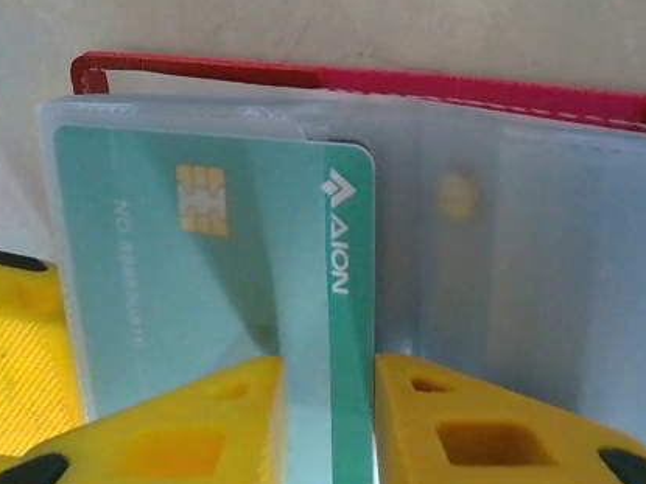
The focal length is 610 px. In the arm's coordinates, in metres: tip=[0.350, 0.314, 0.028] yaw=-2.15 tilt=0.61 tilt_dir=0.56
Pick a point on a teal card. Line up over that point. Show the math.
Teal card: pixel (223, 249)
Spot straight below the gripper: (328, 389)
Offset right in the image: about -0.016 m
Offset up in the image: about 0.021 m
Image right, in the arm's axes = (cos(yaw), sin(yaw)) = (cos(-2.15), sin(-2.15)) = (-0.547, -0.837)
Image up, in the arm's axes = (-sin(yaw), cos(yaw)) = (0.837, -0.547)
Move = offset right * image right + offset up * image up = -0.016 * (-0.547, -0.837) + 0.021 * (0.837, -0.547) = (0.026, 0.002) m
Target = tip + move = (0.350, 0.314) + (0.026, 0.002) = (0.376, 0.316) m
Length of the move = sqrt(0.026^2 + 0.002^2) = 0.026 m
Lined up before moving (within 0.02 m)? 0.026 >= 0.02, so no
